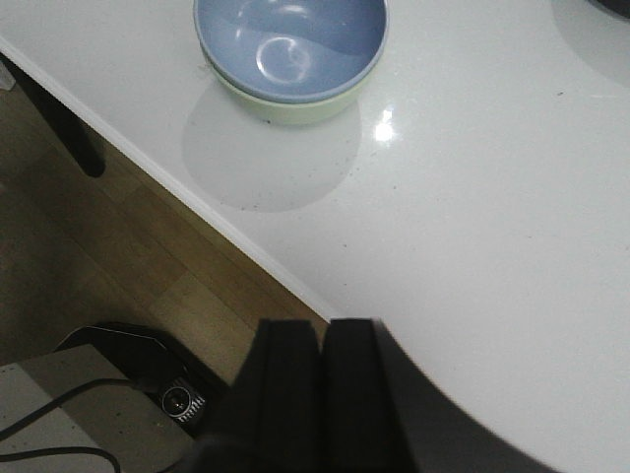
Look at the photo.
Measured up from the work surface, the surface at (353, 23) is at forty-one millimetres.
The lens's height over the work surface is three hundred thirty-three millimetres.
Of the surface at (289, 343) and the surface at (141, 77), the surface at (289, 343) is higher.
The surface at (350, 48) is thirty-one millimetres above the work surface.
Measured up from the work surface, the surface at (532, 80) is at zero millimetres.
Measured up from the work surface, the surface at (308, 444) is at two hundred fifty-four millimetres.
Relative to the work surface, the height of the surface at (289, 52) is eighteen millimetres.
